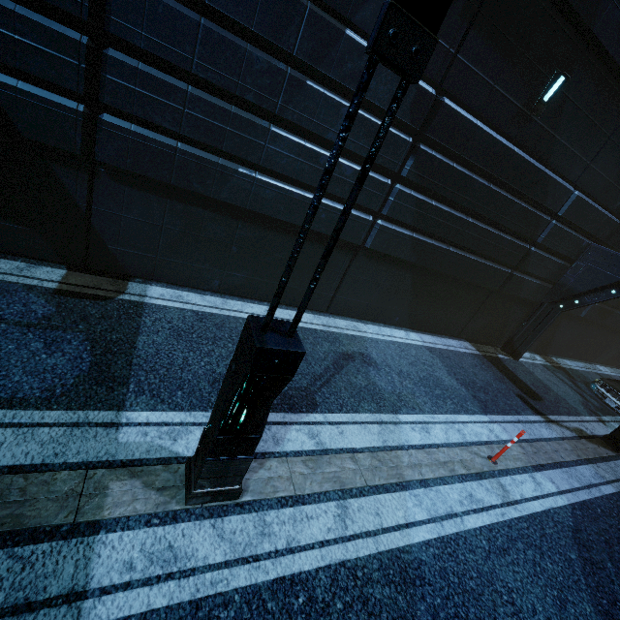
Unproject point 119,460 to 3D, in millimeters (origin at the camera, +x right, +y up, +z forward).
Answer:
(-2340, -1852, 3811)

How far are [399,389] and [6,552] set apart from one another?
22.3 feet

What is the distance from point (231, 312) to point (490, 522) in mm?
6450

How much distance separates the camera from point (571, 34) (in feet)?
22.6

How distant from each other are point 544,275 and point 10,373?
47.6ft

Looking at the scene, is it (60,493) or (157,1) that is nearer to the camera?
(60,493)

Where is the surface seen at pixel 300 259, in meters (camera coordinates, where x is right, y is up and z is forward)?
(-0.24, 1.32, 8.02)

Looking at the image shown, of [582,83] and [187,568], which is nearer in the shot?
[187,568]

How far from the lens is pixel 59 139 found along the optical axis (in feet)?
16.8

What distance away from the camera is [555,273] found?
37.2ft

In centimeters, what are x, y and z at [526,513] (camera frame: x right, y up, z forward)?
(399, -376, 571)

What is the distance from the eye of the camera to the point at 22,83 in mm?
4691

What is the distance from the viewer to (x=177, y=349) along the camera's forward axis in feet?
18.8

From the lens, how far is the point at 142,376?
4930 millimetres

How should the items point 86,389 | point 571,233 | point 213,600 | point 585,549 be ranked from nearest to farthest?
point 213,600, point 86,389, point 585,549, point 571,233

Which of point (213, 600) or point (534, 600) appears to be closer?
point (213, 600)

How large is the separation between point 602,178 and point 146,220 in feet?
42.9

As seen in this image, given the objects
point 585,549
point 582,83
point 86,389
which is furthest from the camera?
point 582,83

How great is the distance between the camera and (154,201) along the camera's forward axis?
6262 millimetres

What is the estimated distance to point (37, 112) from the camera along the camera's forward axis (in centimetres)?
487

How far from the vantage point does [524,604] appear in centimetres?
427

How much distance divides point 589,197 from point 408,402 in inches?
378

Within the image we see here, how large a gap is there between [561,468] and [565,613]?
156 inches
